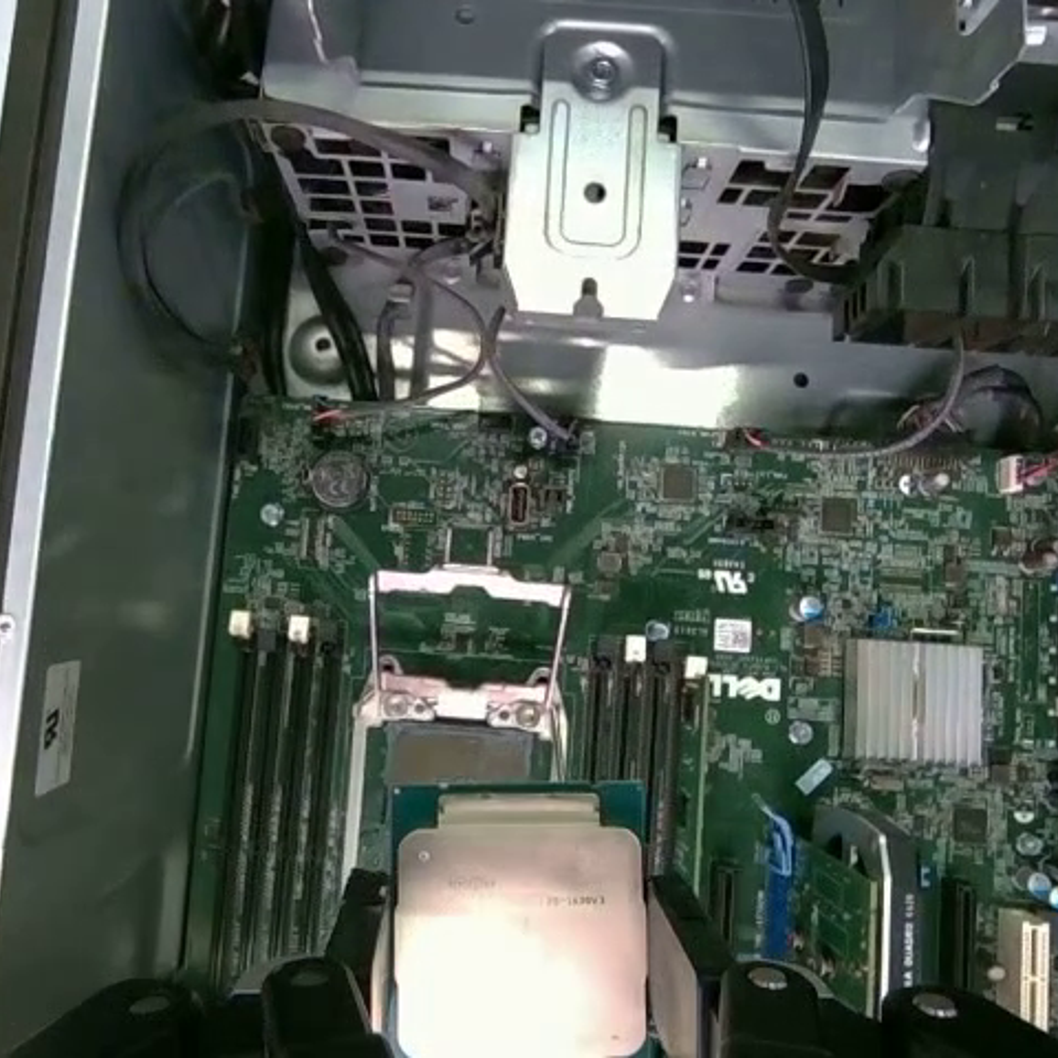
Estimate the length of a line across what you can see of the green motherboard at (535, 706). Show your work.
Actual size ≈ 30.2 cm
Edges: (209, 693), (1055, 729)
Size in the image = sqrt((1055 - 209)^2 + (729 - 693)^2) = 847 px
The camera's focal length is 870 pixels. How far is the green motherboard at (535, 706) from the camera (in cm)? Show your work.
Depth = focal length * actual size / size in the image = 870 * 30.2 / 847 = 31.0 cm
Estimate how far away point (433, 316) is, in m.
0.34
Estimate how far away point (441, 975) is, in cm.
14.3
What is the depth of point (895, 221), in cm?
25.7
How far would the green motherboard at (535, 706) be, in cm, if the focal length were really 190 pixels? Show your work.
Depth = focal length * actual size / size in the image = 190 * 30.2 / 847 = 6.8 cm
